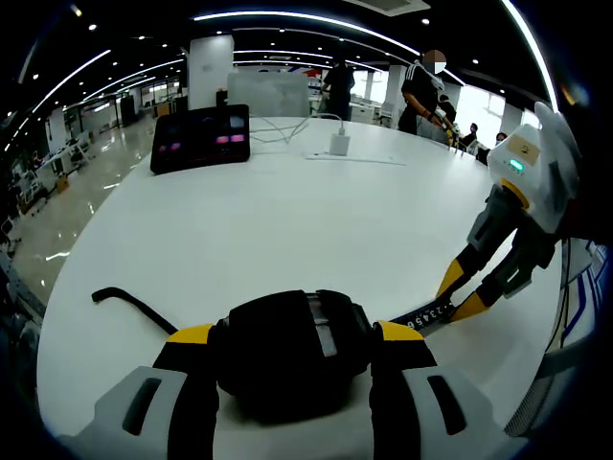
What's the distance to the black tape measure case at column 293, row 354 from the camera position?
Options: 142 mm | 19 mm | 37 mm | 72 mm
72 mm
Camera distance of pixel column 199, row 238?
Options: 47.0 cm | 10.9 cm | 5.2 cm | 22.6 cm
22.6 cm
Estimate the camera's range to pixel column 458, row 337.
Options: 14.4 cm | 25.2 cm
14.4 cm
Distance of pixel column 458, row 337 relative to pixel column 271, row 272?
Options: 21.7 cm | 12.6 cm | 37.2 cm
21.7 cm
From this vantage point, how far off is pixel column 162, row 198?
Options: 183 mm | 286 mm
286 mm
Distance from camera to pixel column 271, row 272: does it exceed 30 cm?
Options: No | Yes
No
